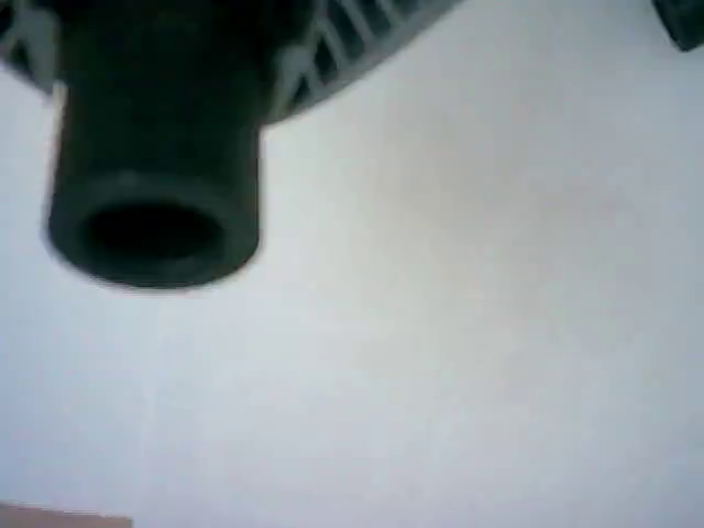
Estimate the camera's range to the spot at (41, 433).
The camera is 245 millimetres from the spot at (41, 433).

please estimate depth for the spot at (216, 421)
Approximately 253 millimetres.

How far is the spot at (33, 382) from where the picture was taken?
The camera is 257 millimetres from the spot at (33, 382).

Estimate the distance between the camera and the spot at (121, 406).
It's roughly 256 millimetres from the lens.

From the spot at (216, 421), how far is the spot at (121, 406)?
About 50 millimetres apart.

